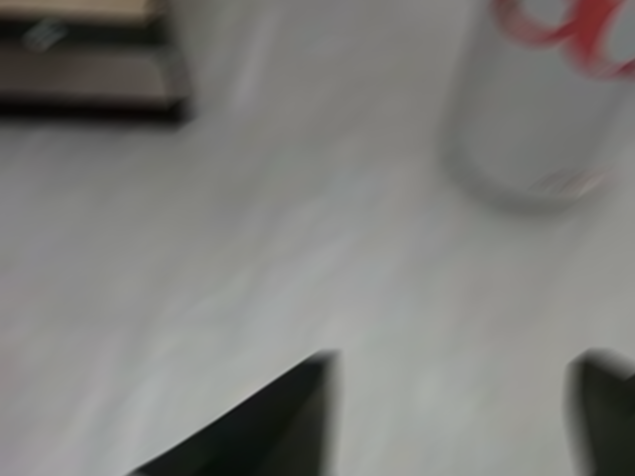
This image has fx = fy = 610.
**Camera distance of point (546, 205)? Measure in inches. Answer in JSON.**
{"value_in": 8.6}

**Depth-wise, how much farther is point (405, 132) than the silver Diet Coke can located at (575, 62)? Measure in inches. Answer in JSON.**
{"value_in": 3.1}

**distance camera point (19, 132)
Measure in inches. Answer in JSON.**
{"value_in": 9.0}

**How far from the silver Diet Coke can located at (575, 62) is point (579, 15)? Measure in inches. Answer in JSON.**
{"value_in": 0.6}

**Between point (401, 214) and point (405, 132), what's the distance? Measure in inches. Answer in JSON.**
{"value_in": 1.5}

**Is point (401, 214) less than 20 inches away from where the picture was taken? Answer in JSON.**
{"value": true}

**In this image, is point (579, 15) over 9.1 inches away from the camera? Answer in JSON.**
{"value": false}

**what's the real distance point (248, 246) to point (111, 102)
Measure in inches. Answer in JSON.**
{"value_in": 2.9}

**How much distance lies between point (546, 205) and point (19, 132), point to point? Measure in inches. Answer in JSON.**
{"value_in": 7.5}

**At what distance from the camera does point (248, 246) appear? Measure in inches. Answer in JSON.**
{"value_in": 8.1}

